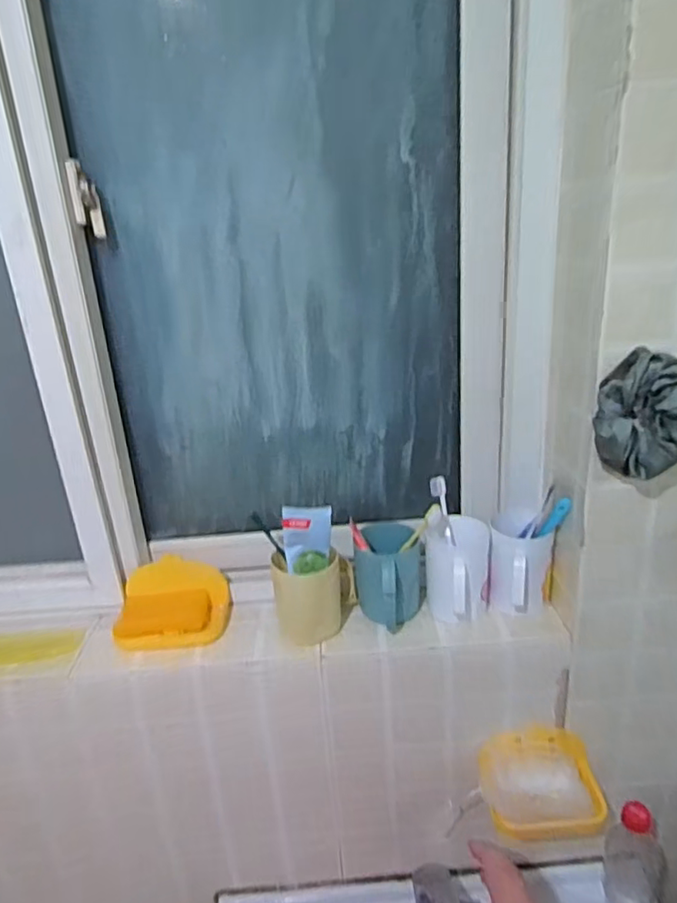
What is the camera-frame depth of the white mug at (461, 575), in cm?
75.1
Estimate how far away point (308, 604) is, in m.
0.69
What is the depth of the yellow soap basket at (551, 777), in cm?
73.0
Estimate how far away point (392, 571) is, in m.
0.70
